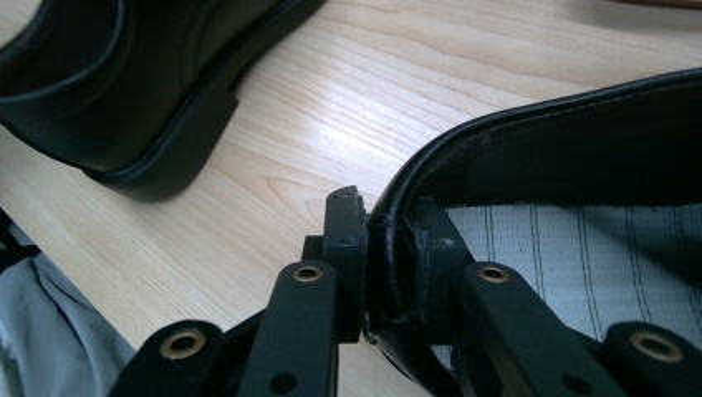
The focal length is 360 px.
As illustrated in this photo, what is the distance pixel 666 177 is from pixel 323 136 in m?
0.155

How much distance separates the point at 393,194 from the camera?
3.26 inches

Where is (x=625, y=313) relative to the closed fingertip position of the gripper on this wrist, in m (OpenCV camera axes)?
(0.087, 0.034, 0.012)

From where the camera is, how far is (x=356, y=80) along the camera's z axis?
8.49 inches

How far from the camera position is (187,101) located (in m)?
0.207

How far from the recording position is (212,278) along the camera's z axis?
210 millimetres

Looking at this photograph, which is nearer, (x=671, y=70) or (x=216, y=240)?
(x=671, y=70)

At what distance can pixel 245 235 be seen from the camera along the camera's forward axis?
8.29 inches

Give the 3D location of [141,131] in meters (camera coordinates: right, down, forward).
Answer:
(-0.112, -0.036, 0.193)

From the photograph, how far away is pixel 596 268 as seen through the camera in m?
0.134

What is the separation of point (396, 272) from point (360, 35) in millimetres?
188

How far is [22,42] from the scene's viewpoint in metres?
0.190

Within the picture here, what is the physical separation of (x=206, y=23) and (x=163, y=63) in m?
0.031

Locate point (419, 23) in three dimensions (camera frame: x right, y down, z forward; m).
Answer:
(0.041, -0.103, 0.213)

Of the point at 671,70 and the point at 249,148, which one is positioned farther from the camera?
the point at 249,148

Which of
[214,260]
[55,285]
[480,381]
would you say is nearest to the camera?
[480,381]

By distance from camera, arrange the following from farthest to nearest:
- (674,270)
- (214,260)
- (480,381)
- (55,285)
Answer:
1. (55,285)
2. (214,260)
3. (674,270)
4. (480,381)

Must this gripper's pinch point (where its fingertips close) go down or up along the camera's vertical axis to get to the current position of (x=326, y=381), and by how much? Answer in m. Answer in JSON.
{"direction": "down", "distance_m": 0.017}

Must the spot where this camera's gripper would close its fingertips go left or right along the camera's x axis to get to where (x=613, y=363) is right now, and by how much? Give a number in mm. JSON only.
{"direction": "right", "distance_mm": 31}

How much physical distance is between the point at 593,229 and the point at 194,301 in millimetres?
205

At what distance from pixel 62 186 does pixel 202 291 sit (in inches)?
6.58

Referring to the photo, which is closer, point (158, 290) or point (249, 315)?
point (249, 315)

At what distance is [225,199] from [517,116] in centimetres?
18.1

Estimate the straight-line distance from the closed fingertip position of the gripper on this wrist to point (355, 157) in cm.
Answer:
9.4

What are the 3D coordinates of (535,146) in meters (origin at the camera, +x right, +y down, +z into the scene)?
(0.051, -0.014, 0.098)

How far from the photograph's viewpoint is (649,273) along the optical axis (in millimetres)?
126

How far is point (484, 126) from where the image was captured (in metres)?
0.088
